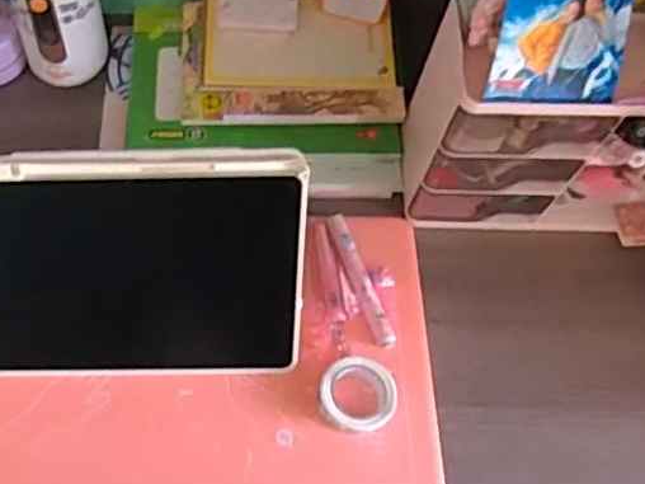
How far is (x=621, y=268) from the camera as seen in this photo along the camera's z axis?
71.4 centimetres

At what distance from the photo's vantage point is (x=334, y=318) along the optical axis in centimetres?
64.7

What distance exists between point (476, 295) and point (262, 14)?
32.4 centimetres

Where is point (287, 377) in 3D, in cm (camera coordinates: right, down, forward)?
(-3.1, 11.4, 62.0)

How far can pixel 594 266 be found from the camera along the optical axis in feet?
2.340

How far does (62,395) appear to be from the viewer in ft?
1.929

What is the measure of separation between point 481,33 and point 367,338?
257 mm

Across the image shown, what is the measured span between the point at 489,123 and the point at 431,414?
0.236m

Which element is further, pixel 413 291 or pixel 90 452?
pixel 413 291

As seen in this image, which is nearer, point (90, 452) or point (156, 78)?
point (90, 452)

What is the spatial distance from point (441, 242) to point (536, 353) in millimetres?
126

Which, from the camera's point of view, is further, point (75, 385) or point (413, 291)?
point (413, 291)

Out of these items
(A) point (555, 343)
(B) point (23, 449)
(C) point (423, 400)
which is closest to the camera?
(B) point (23, 449)

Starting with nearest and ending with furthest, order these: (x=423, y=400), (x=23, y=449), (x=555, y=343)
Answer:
(x=23, y=449), (x=423, y=400), (x=555, y=343)

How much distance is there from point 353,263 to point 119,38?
34.5cm

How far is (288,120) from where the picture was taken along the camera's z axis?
0.689m

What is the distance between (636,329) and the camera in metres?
0.703

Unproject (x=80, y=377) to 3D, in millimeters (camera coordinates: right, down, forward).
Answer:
(-204, 116, 593)

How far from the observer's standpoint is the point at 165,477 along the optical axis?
584mm

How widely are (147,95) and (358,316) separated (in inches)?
11.59

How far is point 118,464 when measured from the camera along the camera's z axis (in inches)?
22.84

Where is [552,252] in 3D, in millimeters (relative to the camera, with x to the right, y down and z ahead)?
(201, 9, 714)

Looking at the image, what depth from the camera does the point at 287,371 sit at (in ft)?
2.042
